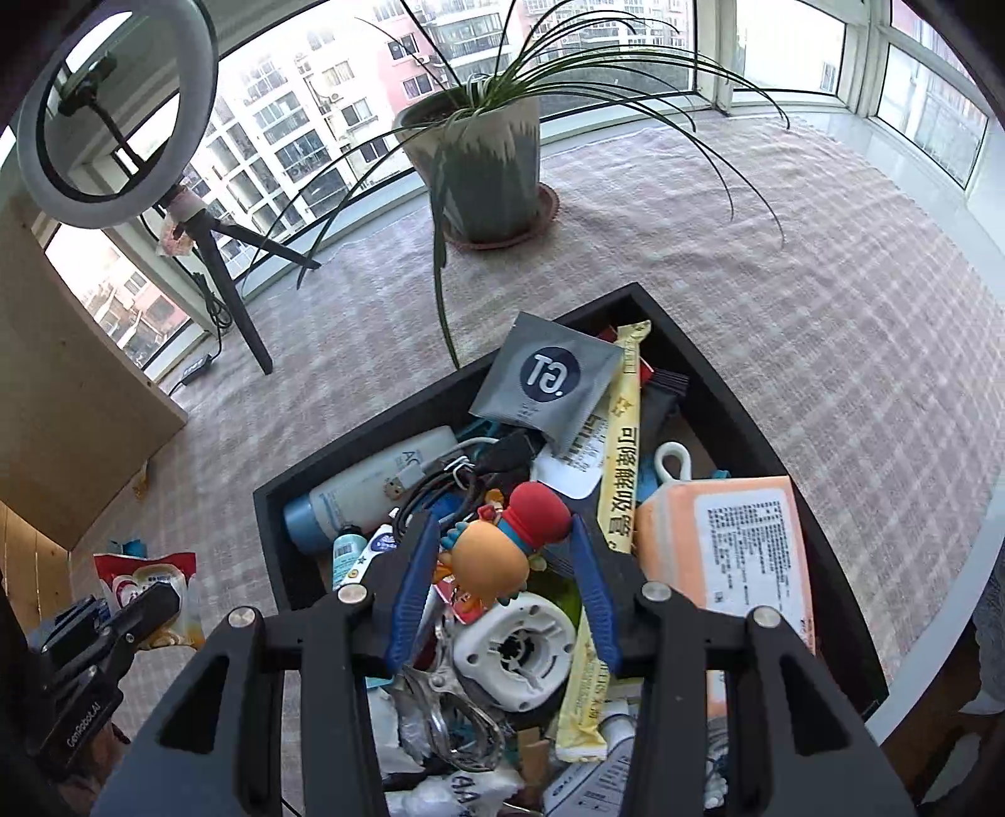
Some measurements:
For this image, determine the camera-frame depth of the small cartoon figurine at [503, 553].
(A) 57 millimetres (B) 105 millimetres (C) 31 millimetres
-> B
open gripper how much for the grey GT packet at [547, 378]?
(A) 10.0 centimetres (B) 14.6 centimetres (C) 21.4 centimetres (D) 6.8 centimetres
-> D
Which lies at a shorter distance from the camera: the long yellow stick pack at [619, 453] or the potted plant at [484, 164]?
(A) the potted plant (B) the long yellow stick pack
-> B
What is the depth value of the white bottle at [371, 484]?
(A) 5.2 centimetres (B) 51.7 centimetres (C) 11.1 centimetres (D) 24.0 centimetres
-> D
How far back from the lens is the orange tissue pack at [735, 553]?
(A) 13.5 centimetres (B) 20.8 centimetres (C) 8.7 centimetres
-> A
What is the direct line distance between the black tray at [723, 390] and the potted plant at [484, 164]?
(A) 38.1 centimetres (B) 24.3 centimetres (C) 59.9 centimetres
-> B
